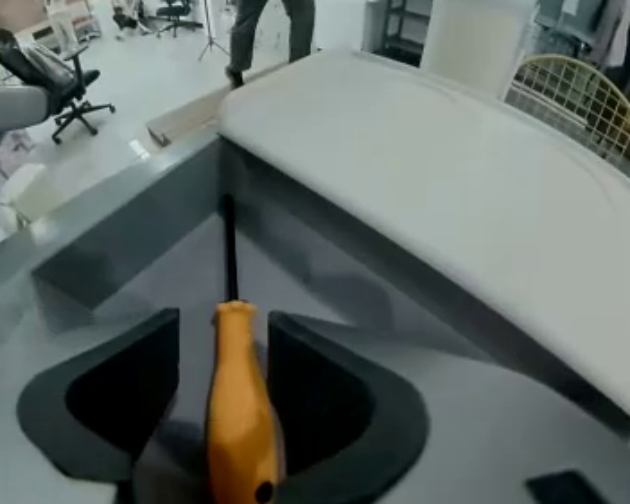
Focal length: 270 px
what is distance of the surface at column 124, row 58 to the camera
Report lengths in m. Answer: Approx. 2.63 meters
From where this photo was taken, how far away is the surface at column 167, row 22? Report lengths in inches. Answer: Approx. 132 inches
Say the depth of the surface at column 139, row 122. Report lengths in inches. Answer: Approx. 72 inches
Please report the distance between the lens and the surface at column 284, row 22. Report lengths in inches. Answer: Approx. 86 inches
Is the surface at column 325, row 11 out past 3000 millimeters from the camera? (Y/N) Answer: N
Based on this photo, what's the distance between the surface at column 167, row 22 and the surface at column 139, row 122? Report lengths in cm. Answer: Approx. 363 centimeters
